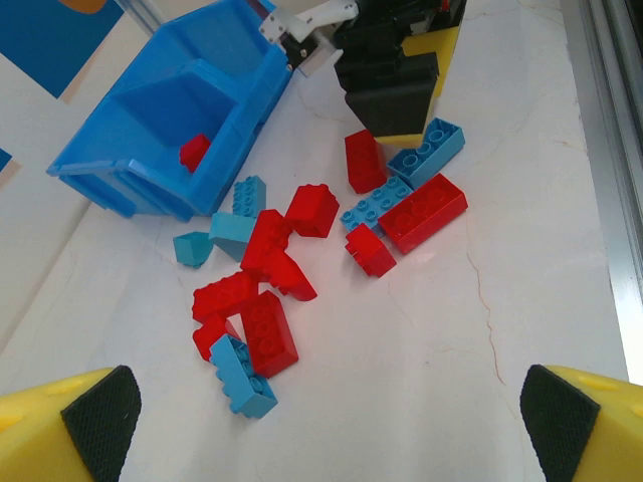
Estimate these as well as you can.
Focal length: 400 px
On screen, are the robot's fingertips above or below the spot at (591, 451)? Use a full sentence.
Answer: The robot's fingertips appear above the spot at (591, 451) in the shot.
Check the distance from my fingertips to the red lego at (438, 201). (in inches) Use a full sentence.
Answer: Measured at the fingertips, my distance to the red lego at (438, 201) is 9.4 inches.
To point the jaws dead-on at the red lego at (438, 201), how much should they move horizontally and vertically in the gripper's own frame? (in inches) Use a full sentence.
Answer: The sideways and vertical offset from the gripper's axis to the red lego at (438, 201) is 3.4 inches to the right and 1.3 inches down.
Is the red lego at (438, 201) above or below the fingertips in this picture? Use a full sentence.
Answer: In the picture, the red lego at (438, 201) is above the fingertips.
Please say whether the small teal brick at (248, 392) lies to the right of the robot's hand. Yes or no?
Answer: No.
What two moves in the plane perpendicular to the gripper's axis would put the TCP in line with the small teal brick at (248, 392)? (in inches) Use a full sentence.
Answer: In the gripper frame, pointing the fingers straight at the small teal brick at (248, 392) calls for a shift of 2.2 inches to the left and 5.9 inches down.
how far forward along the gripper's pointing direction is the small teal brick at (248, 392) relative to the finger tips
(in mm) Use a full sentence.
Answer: Along the tool axis, the small teal brick at (248, 392) sits beyond the tool tip by 139 millimetres.
